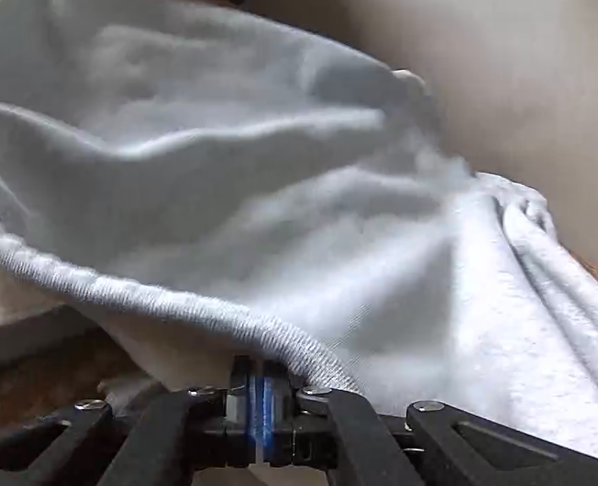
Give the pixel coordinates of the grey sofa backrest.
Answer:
[491, 26]

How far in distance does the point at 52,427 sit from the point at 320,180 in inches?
10.51

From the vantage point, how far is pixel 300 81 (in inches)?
16.19

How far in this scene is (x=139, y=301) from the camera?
13.0cm

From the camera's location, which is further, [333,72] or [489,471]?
[333,72]

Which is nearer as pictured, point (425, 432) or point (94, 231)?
point (425, 432)

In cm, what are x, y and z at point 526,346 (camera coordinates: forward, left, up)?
(27.6, -13.5, -5.9)

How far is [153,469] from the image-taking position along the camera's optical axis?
2.67 inches

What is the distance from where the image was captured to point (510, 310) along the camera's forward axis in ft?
0.963

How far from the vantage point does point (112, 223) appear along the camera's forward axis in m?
0.233

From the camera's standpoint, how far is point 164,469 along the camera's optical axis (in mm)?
69

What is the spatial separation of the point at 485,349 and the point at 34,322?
9.13 inches

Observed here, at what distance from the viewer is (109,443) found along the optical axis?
0.080m

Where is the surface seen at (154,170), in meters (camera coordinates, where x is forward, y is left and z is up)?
(0.253, 0.073, 0.038)

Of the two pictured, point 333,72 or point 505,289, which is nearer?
point 505,289

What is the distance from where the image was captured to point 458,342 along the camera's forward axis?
0.277 m

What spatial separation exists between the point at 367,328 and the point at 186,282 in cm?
9.1

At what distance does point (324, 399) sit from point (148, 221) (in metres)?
0.172
